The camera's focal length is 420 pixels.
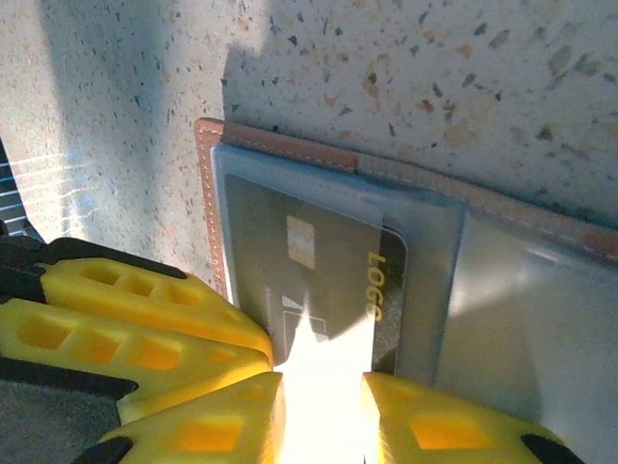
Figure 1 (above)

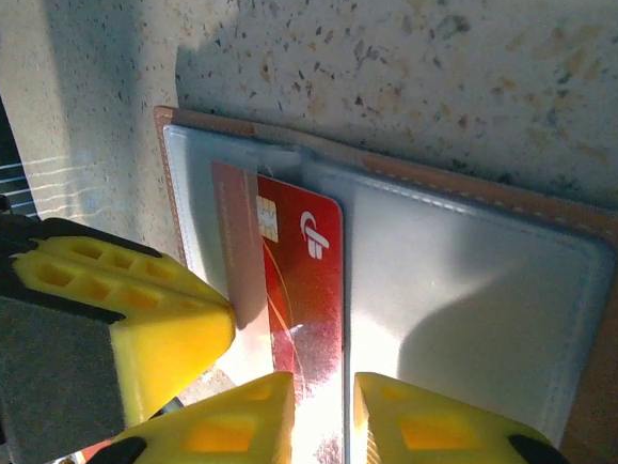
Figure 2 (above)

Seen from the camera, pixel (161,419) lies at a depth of 69 millimeters.
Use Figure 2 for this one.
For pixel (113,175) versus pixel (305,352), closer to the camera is pixel (305,352).
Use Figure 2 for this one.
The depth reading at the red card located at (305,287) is 104 millimeters.
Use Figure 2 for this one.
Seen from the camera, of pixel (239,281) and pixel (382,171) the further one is pixel (239,281).
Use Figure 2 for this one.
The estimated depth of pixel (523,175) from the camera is 67 millimeters.
